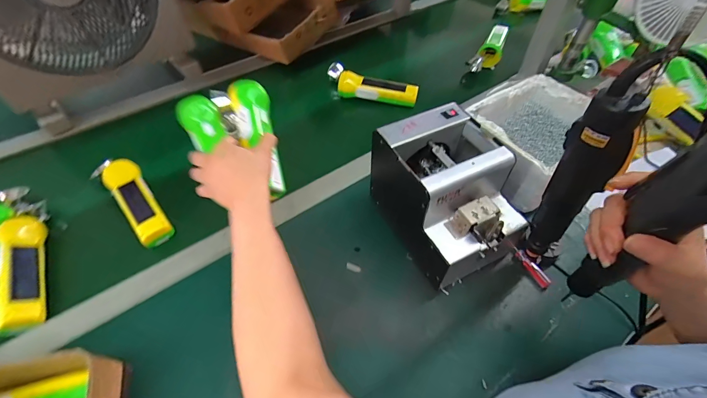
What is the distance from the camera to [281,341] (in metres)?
0.274

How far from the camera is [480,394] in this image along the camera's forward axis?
1.201 ft

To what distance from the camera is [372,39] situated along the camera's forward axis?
3.295 ft

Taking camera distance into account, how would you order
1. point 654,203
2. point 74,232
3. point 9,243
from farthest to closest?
point 74,232, point 9,243, point 654,203

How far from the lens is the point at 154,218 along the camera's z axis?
1.599 ft

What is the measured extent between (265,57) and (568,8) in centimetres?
65.5

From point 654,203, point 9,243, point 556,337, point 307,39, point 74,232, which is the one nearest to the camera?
point 654,203

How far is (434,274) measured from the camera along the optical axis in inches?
17.64

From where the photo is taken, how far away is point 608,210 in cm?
29.5

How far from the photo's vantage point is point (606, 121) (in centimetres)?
26.6

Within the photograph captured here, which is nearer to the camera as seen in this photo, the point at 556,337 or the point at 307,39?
the point at 556,337

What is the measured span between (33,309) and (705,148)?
0.676 meters

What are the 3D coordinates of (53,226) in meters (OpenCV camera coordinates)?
(-0.494, 0.045, 0.543)

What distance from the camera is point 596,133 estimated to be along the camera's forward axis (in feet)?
0.904

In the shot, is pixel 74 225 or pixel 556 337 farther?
pixel 74 225

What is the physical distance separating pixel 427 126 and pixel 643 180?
222mm

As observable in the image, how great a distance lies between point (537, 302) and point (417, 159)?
0.798 ft

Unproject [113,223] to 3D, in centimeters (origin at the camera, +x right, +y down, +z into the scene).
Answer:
(-44.4, 4.5, 60.9)

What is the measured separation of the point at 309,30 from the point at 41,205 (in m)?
0.639

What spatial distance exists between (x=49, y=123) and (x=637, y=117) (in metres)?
0.907

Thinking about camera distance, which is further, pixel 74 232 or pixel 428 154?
pixel 74 232

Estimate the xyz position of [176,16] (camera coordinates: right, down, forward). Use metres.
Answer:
(-0.391, -0.402, 0.727)

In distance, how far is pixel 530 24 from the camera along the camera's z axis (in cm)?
109.3
